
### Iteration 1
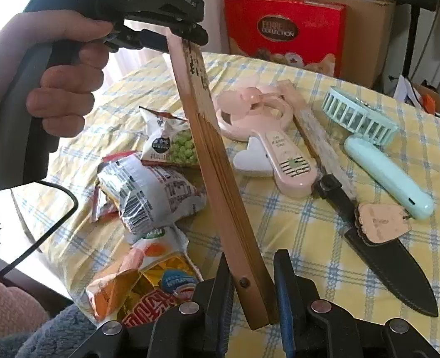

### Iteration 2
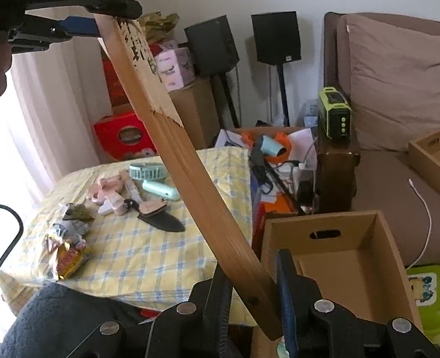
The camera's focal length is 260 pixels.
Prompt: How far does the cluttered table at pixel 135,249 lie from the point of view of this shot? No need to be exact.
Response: 0.38 meters

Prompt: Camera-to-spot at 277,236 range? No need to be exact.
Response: 0.52 meters

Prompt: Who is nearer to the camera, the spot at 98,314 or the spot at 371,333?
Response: the spot at 371,333

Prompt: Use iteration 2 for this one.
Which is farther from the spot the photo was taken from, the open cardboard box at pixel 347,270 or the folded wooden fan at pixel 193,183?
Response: the open cardboard box

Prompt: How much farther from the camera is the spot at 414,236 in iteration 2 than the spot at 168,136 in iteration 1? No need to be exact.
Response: 0.25 meters

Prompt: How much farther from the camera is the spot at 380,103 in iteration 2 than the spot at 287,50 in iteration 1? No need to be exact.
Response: 0.12 meters

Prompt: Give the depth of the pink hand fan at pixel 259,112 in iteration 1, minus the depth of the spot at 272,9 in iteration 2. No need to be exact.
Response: -0.73 meters

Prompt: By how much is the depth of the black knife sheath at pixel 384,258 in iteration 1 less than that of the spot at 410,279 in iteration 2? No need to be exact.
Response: 0.33 meters

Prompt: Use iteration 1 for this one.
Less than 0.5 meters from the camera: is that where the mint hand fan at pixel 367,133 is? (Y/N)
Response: Y

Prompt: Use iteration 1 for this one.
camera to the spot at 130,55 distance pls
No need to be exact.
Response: 0.50 meters

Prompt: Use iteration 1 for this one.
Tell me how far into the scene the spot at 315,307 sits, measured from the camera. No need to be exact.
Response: 0.07 meters

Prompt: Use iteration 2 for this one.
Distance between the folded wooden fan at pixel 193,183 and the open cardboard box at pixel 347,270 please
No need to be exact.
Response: 0.49 meters

